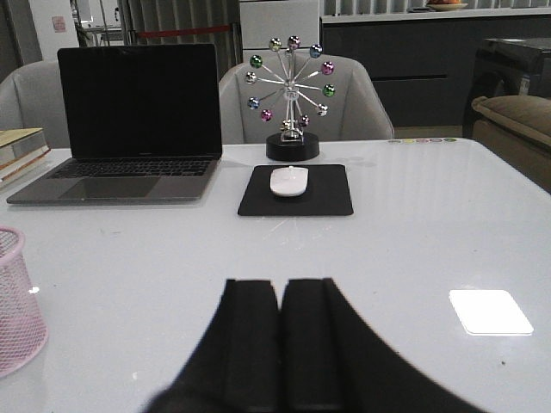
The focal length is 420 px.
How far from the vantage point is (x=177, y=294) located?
0.44m

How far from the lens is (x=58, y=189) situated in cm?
69.2

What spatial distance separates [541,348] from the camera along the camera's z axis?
35.3 centimetres

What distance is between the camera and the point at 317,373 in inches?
3.25

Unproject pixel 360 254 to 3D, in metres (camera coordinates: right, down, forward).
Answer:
(0.102, 0.067, 0.494)

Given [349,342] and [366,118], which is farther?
[366,118]

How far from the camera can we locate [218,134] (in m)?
0.82

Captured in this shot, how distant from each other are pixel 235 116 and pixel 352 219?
21.69 inches

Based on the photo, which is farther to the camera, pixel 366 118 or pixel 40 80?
pixel 40 80

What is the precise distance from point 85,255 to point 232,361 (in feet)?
1.61

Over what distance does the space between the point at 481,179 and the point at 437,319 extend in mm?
369

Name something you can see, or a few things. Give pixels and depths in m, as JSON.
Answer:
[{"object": "pink holder", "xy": [16, 301], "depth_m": 0.345}]

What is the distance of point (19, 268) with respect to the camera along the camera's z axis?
0.35 m

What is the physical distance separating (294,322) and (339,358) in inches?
0.62

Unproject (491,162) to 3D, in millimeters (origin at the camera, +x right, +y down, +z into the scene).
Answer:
(381, -60, 746)

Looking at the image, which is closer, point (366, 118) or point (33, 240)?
point (33, 240)

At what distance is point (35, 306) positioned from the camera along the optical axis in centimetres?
37.6

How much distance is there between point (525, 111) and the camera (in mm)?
1369
